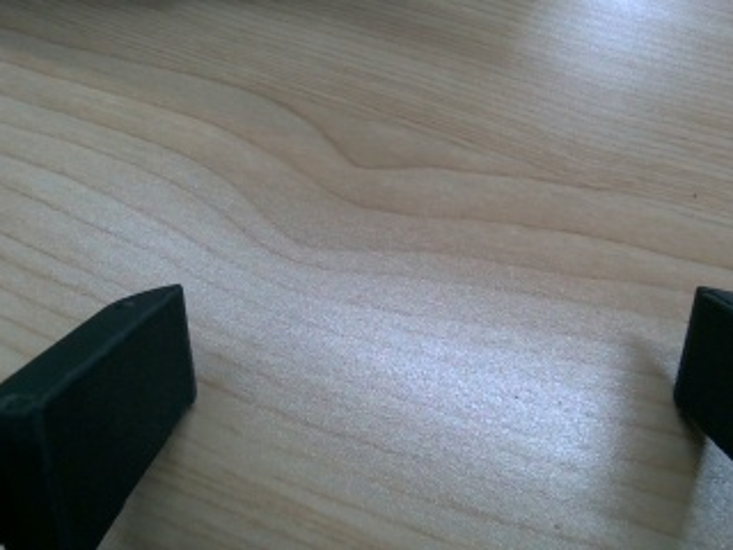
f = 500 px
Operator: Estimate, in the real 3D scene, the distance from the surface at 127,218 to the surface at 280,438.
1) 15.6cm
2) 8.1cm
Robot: 2) 8.1cm
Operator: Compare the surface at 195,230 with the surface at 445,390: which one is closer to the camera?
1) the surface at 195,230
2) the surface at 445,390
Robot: 2) the surface at 445,390
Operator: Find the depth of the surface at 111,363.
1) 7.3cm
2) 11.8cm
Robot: 1) 7.3cm
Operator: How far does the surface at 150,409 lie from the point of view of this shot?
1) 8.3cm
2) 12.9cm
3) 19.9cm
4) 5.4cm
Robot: 1) 8.3cm
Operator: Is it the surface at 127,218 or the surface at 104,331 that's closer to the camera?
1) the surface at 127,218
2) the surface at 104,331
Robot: 2) the surface at 104,331
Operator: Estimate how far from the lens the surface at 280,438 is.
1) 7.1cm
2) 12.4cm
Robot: 2) 12.4cm
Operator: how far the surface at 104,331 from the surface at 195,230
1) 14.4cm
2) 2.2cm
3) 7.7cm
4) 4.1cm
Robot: 3) 7.7cm
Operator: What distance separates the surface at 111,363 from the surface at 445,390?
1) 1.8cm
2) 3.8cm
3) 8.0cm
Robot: 3) 8.0cm
